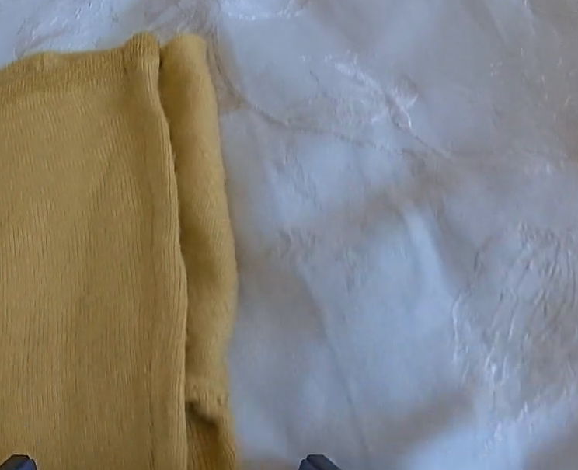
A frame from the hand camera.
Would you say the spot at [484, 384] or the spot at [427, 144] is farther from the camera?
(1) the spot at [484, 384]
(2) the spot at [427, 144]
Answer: 2
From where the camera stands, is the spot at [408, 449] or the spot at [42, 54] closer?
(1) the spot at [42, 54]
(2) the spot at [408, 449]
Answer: 2
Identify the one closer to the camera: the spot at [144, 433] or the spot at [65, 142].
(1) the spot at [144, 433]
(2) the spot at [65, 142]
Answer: 1
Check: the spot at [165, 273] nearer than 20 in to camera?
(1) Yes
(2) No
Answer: 1
